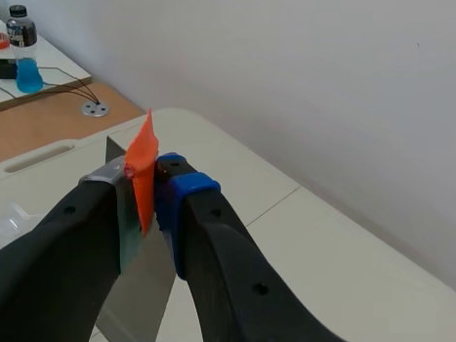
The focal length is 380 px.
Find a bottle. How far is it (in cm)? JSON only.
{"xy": [21, 28], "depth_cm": 93.1}
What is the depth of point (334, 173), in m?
0.69
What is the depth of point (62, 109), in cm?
101.9
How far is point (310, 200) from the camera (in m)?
0.54
